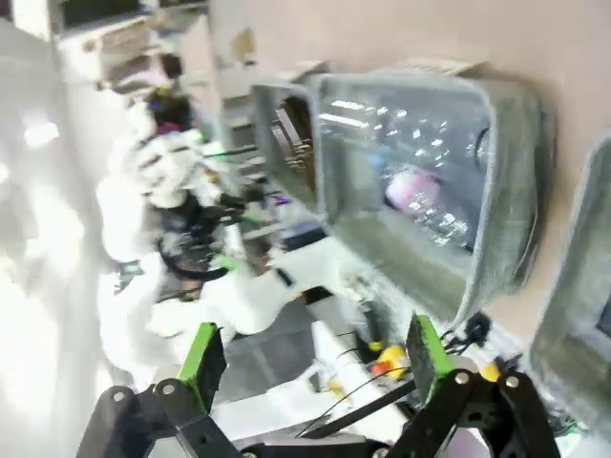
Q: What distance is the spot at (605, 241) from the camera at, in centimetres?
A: 21.0 cm or so.
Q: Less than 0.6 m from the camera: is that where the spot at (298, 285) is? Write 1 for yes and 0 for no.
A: 0
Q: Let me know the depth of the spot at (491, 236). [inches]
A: The depth is 9.5 in.
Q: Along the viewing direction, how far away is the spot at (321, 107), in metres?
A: Somewhere near 0.437 m.
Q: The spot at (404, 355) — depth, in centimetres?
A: 86.9 cm from the camera.
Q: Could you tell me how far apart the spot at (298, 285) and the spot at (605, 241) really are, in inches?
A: Somewhere around 29.4 in.
